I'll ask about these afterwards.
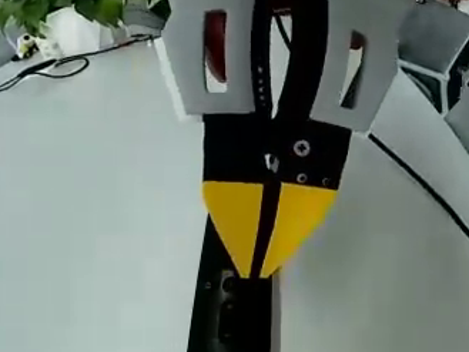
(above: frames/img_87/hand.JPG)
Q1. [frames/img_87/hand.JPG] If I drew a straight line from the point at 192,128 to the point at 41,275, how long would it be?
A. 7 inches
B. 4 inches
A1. A.

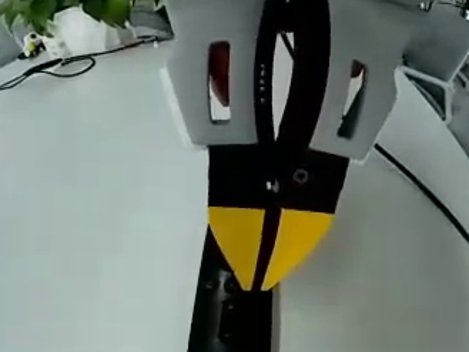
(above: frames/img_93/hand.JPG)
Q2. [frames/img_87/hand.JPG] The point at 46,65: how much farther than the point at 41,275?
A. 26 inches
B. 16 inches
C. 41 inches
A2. B.

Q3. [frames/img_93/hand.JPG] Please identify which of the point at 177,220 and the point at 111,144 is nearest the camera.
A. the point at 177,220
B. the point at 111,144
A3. A.

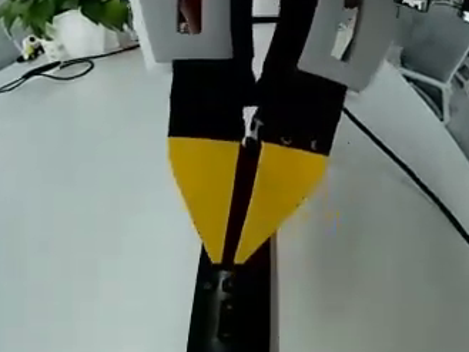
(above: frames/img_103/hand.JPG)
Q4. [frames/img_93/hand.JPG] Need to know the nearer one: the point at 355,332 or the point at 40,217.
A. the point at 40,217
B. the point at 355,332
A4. B.

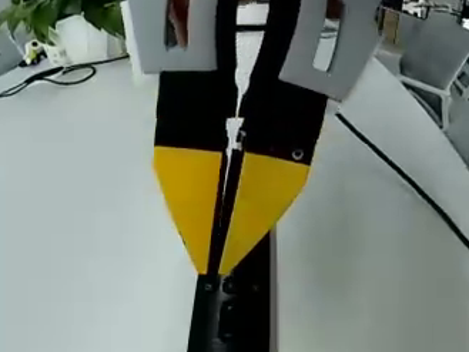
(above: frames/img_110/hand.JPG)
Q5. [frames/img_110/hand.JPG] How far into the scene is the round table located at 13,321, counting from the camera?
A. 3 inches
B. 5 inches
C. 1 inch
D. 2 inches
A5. B.

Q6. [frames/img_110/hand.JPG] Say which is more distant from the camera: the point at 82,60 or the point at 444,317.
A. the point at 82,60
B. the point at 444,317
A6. A.

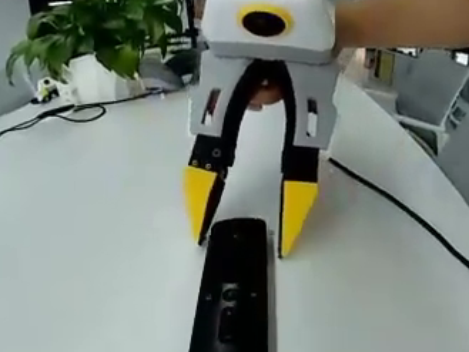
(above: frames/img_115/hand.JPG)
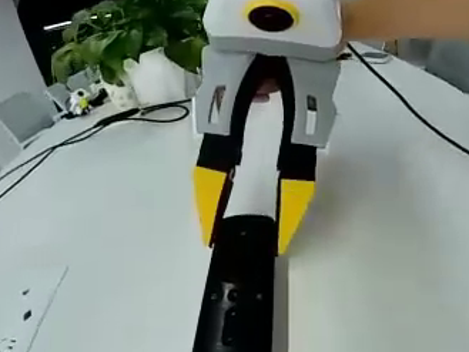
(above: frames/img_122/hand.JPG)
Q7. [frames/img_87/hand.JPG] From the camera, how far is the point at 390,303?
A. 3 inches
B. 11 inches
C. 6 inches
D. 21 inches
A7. C.

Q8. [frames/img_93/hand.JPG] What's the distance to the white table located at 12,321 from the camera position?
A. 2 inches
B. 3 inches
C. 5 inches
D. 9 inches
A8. C.

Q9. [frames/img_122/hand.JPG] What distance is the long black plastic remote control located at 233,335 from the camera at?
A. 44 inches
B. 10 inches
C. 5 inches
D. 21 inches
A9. C.

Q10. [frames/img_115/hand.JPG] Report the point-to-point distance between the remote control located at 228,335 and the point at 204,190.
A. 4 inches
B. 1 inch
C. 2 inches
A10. A.

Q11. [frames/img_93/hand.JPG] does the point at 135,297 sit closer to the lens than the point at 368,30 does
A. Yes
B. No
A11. B.

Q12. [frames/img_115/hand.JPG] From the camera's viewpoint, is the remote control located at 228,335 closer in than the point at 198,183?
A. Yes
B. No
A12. A.

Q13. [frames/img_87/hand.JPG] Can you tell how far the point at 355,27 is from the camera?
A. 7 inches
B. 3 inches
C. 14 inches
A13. B.

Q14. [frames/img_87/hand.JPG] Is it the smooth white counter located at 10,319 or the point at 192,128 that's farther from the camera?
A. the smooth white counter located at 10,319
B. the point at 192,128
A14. B.

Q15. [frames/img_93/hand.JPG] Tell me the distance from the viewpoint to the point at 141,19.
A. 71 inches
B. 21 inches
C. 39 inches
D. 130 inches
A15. B.

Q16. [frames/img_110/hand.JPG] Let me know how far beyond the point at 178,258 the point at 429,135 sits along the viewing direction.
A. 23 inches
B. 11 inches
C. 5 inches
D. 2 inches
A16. C.

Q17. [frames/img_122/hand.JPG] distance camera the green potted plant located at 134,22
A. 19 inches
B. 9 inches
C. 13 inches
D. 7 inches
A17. A.

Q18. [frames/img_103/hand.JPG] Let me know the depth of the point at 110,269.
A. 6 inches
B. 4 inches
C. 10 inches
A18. A.

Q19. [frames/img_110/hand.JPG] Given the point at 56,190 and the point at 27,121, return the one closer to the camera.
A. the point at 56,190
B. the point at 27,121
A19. A.

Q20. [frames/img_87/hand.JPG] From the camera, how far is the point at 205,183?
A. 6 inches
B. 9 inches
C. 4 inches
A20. C.

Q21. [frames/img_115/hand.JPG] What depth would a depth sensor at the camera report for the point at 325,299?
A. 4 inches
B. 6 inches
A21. B.

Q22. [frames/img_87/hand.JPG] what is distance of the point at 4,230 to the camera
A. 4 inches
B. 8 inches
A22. B.

